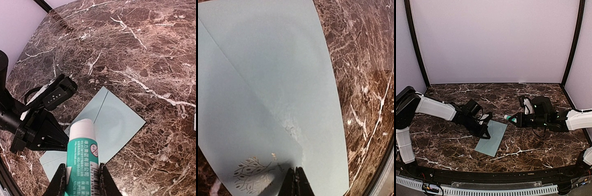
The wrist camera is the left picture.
<question>Depth to the glue stick near (x=82, y=148), please. In millimetres, please. Number only.</question>
<answer>89</answer>
<question>In this picture, how far from the camera is the spot at (x=9, y=127)? In millimetres, please. Number only.</question>
<answer>191</answer>
<question>Let me know the depth of the spot at (x=43, y=119). In millimetres, please. Number only.</question>
<answer>211</answer>
<question>From this vantage point, how far off is the spot at (x=164, y=48)? In millimetres, please. Number only.</question>
<answer>238</answer>
<question>Estimate the camera's range to the spot at (x=104, y=121). In millimetres, please. Number only.</question>
<answer>245</answer>
<question>How far does the camera sit from the spot at (x=94, y=144)? In millimetres, please. Number only.</question>
<answer>96</answer>
<question>From the camera, how far is the spot at (x=170, y=82)? In millimetres, please. Number only.</question>
<answer>213</answer>
